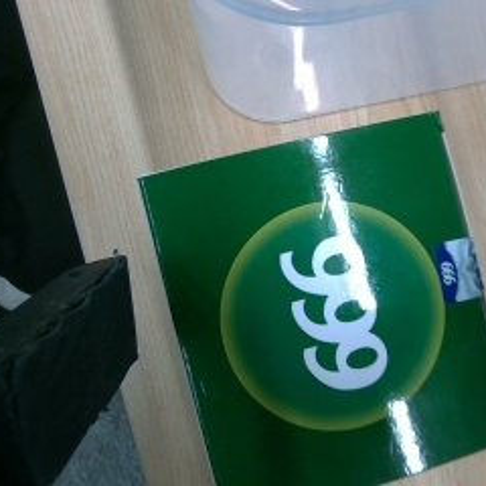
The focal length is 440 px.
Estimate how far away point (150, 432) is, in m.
0.167
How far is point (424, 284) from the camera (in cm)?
10.8
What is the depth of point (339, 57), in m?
0.185
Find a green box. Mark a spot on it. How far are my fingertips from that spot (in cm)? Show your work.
Where the fingertips would meet: at (337, 268), depth ≈ 11.2 cm
Green box: at (316, 256), depth ≈ 10.5 cm
Ahead = object depth - fingertip depth = 10.5 - 11.2 = -0.7 cm
Right of the fingertips ≈ -0.6 cm
Down from the fingertips ≈ -0.3 cm
Total distance = sqrt(ahead^2 + right^2 + down^2) = sqrt((-0.7)^2 + (-0.6)^2 + (-0.3)^2) = 1.0 cm
